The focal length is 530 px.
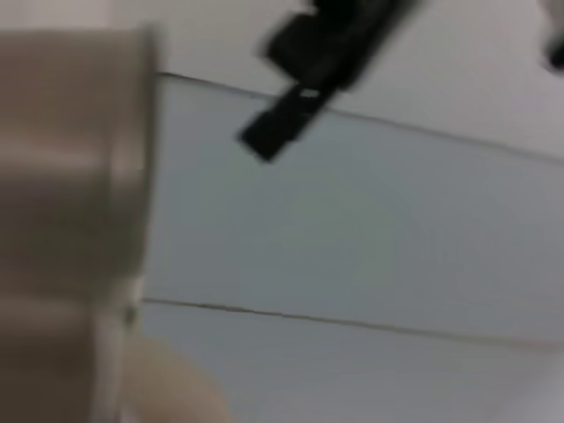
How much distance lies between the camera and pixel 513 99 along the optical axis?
737mm

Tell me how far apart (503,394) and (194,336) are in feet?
1.05

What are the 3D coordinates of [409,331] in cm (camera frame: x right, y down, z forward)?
(13.0, 12.8, 57.5)

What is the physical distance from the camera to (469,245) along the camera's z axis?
0.67m

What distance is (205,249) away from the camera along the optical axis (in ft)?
1.93

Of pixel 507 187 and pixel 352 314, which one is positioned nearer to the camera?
pixel 352 314

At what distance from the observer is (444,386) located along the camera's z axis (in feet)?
1.78

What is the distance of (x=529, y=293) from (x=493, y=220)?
0.11 m

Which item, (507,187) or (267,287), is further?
(507,187)

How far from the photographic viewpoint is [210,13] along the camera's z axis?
690 mm

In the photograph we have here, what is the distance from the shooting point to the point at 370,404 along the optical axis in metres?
0.51

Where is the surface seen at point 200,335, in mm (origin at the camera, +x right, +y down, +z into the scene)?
(-86, 120, 524)

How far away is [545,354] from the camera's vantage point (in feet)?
1.94

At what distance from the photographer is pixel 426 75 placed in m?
0.71

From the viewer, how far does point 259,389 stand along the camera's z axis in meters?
0.50

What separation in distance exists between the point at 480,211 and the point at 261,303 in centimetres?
33.1

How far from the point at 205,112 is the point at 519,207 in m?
0.44

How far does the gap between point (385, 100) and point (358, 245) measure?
0.669ft

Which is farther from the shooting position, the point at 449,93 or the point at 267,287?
the point at 449,93

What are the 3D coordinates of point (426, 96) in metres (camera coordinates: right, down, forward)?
(0.185, -0.156, 0.719)

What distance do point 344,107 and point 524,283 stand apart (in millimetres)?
311
